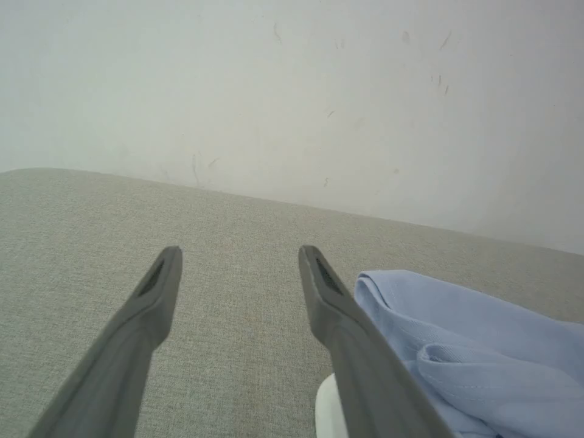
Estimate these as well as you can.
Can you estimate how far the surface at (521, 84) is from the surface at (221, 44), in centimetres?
~51.4 centimeters
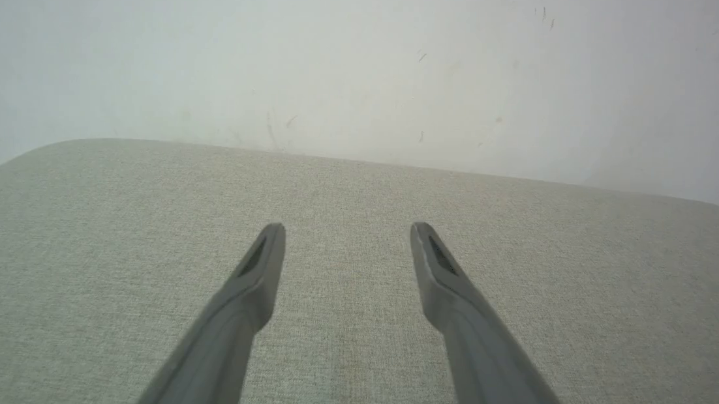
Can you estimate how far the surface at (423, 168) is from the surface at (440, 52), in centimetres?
~21.2 centimeters
